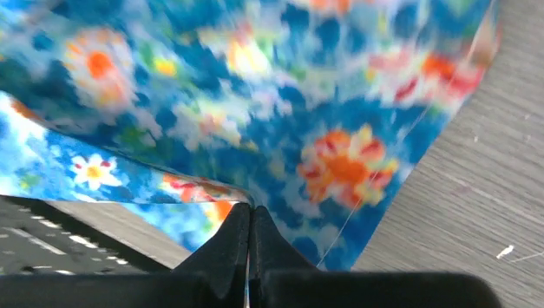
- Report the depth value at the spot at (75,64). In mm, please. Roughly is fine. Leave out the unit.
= 164
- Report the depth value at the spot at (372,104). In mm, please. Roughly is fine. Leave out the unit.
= 148
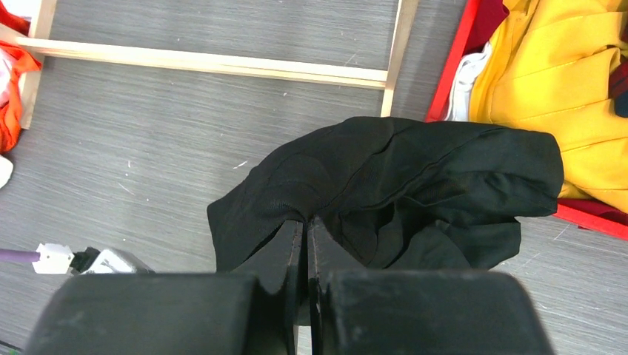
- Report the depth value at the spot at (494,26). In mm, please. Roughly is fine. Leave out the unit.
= 349
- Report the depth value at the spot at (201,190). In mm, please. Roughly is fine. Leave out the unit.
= 486
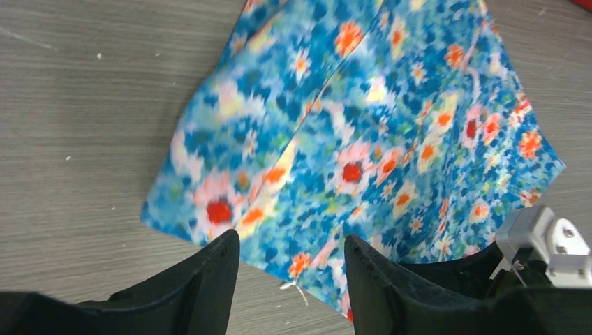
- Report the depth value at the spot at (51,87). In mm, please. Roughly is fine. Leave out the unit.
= 196
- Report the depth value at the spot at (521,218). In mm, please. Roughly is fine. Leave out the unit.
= 194
